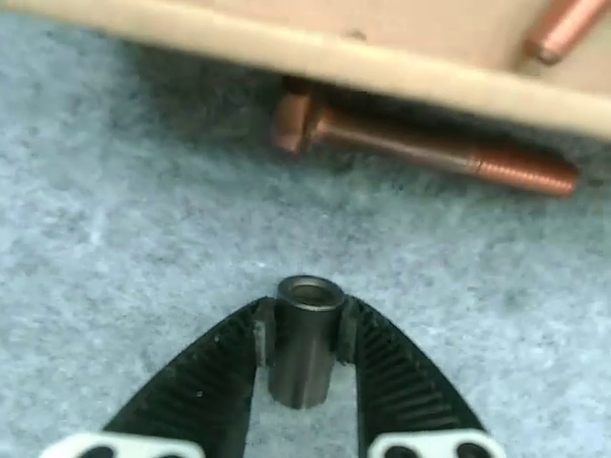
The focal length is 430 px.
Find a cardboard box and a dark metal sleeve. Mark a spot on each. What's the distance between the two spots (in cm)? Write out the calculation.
Cardboard box: at (314, 59), depth ≈ 5.0 cm
Dark metal sleeve: at (304, 337), depth ≈ 11.0 cm
Difference across the image ≈ 4.7 cm
Depth difference = 11.0 − 5.0 = 6.0 cm
Straight-line distance = √(difference across the image² + depth difference²) = √(4.7² + 6.0²) = 7.6 cm
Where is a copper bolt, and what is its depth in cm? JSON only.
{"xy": [420, 151], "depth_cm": 9.7}
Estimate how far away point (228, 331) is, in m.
0.10
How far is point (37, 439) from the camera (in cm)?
14.5
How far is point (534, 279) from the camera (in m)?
0.12
